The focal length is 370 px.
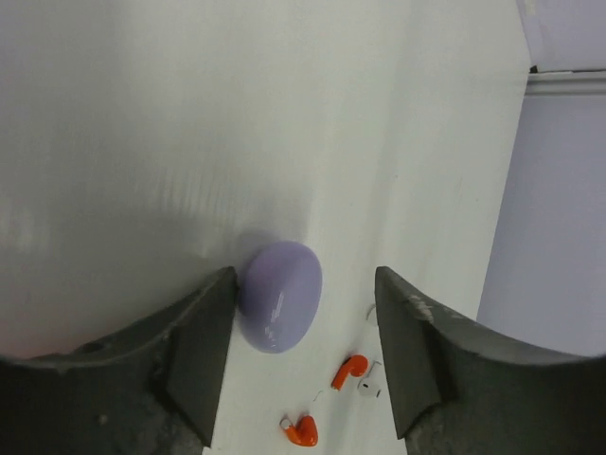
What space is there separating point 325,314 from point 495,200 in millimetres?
463

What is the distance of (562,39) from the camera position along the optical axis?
51.5 centimetres

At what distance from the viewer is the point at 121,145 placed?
108mm

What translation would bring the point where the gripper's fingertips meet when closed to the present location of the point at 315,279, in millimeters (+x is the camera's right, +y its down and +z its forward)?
(5, 4, 16)

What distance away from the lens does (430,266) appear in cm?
36.8

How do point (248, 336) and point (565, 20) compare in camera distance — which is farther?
point (565, 20)

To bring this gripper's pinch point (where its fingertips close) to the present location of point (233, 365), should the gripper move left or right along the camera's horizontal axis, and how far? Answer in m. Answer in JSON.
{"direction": "left", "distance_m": 0.031}

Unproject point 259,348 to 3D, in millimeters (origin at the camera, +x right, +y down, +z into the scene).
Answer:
(-20, 51, 154)

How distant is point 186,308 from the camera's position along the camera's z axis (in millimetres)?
98

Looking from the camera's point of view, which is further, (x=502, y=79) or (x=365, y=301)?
(x=502, y=79)

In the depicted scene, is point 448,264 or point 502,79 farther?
point 502,79

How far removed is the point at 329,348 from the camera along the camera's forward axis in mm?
233

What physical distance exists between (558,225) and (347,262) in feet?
1.842

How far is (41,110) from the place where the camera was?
90 millimetres

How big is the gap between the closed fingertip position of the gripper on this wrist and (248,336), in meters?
0.034

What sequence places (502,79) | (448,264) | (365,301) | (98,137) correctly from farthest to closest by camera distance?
(502,79), (448,264), (365,301), (98,137)

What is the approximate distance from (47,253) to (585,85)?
2.484ft

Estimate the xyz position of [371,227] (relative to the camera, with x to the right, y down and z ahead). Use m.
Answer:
(0.042, 0.001, 0.248)

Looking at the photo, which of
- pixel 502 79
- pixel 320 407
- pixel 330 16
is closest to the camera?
pixel 330 16

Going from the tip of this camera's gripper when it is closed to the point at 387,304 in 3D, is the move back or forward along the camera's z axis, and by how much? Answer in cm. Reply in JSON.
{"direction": "back", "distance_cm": 2.8}

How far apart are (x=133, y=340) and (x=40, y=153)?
0.179 ft

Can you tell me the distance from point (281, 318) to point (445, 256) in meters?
0.300

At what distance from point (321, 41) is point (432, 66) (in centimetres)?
14.3

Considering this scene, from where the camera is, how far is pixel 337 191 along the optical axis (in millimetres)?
205

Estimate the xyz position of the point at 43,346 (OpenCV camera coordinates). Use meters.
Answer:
(-0.073, 0.033, 0.101)

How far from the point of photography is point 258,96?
0.481ft

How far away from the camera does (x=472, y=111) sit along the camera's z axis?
0.385 metres
